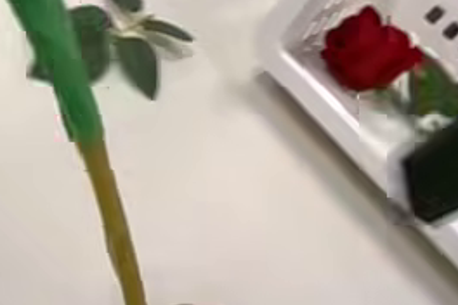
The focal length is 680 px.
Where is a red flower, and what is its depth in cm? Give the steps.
Pixel: (356, 52)
Opposite edges: (336, 80), (397, 28)
Size in pixels = √((397 - 336)² + (80 - 28)²) = 80 px
Real size ≈ 7.3 cm
Depth = focal length · real size / size in pixels = 680 · 7.3 / 80 = 62.0 cm
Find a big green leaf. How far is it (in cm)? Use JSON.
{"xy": [134, 56], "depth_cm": 52.2}
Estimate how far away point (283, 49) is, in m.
0.576
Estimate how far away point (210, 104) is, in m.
0.537
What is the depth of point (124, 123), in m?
0.470
